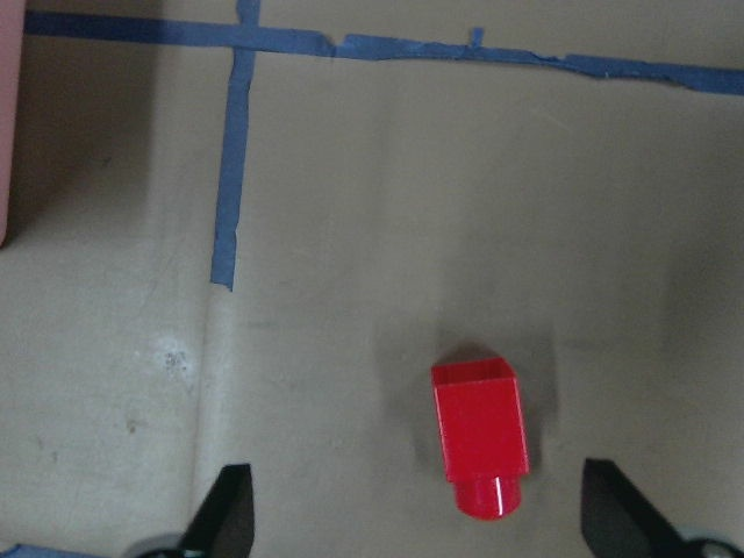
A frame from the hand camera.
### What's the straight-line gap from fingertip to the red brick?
Around 0.047 m, I'd say.

